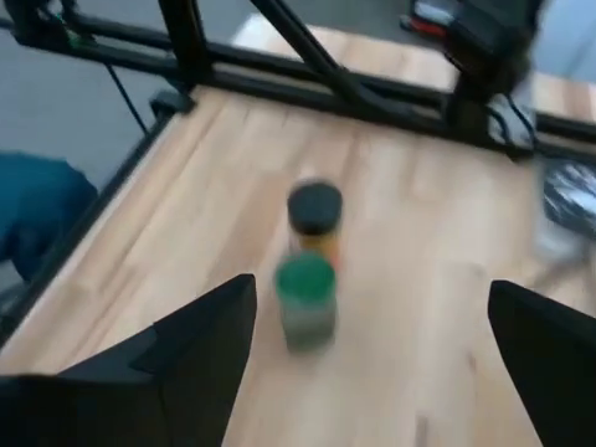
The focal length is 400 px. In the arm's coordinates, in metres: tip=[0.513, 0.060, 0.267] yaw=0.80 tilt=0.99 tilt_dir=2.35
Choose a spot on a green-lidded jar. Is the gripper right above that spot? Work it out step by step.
Green-lidded jar: at (306, 273)
Spot straight below the gripper: (339, 442)
Error right in the image ≈ -0.028 m
Error up in the image ≈ 0.092 m
Image right, in the arm's axes = (cos(yaw), sin(yaw)) = (cos(0.80), sin(0.80)) = (0.697, 0.717)
Image up, in the arm's axes = (-sin(yaw), cos(yaw)) = (-0.717, 0.697)
Move = error right × image right + error up × image up = -0.028 × (0.697, 0.717) + 0.092 × (-0.717, 0.697) = (-0.085, 0.044) m
New position = tip + move = (0.513, 0.060) + (-0.085, 0.044) = (0.428, 0.104) m
Length of the move = √((-0.085)² + 0.044²) = 0.096 m
Lined up (within 0.02 m)? 0.096 ≥ 0.02, so no
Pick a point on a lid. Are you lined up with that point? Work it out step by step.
Lid: at (314, 199)
Spot straight below the gripper: (339, 442)
Error right in the image ≈ -0.023 m
Error up in the image ≈ 0.155 m
Image right, in the arm's axes = (cos(yaw), sin(yaw)) = (cos(0.80), sin(0.80)) = (0.697, 0.717)
Image up, in the arm's axes = (-sin(yaw), cos(yaw)) = (-0.717, 0.697)
Move = error right × image right + error up × image up = -0.023 × (0.697, 0.717) + 0.155 × (-0.717, 0.697) = (-0.127, 0.092) m
New position = tip + move = (0.513, 0.060) + (-0.127, 0.092) = (0.386, 0.152) m
Length of the move = √((-0.127)² + 0.092²) = 0.157 m
Lined up (within 0.02 m)? 0.157 ≥ 0.02, so no
